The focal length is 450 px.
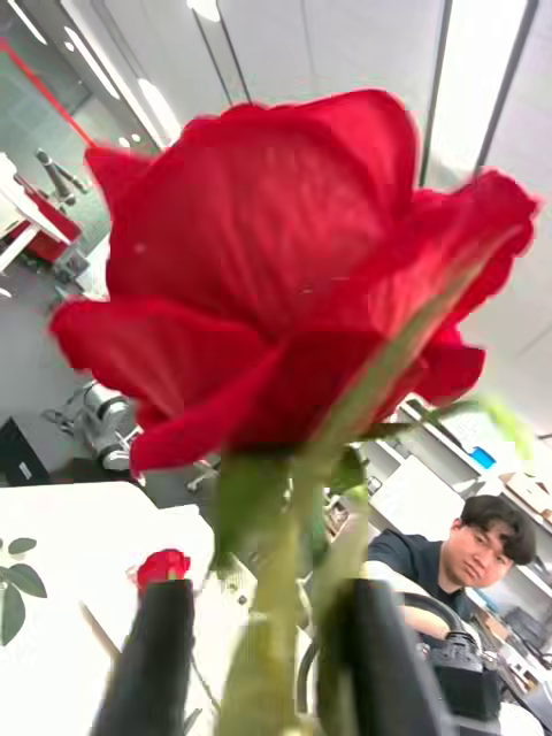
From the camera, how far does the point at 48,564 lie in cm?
61.3

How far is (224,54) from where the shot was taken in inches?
136.09

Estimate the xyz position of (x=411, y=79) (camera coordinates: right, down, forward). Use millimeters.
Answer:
(746, -1567, 2422)

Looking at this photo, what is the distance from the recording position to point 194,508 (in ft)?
2.672

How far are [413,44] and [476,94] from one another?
0.414 m

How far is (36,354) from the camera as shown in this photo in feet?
11.830

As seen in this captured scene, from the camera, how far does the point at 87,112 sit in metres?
5.674

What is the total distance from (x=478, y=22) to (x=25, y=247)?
5.288 m

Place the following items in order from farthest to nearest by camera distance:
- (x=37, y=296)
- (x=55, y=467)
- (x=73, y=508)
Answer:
(x=37, y=296), (x=55, y=467), (x=73, y=508)

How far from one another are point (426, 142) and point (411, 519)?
2.370m

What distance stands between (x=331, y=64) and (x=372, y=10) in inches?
20.34

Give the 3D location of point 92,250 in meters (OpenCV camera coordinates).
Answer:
(-2.429, -1.589, 6.033)

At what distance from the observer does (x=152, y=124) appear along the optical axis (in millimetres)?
5452

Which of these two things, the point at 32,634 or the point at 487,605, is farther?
the point at 487,605

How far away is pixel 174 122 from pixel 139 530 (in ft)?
17.683

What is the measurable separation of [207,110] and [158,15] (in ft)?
2.932

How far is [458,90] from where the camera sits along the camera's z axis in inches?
88.33

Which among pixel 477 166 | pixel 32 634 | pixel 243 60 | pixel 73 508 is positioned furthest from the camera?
pixel 243 60

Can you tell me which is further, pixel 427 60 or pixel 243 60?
pixel 243 60

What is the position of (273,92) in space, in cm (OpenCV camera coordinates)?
(-0.3, -211.8, 343.1)

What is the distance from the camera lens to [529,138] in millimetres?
2199

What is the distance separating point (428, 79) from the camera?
7.687 feet

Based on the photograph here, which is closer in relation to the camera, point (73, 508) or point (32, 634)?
point (32, 634)
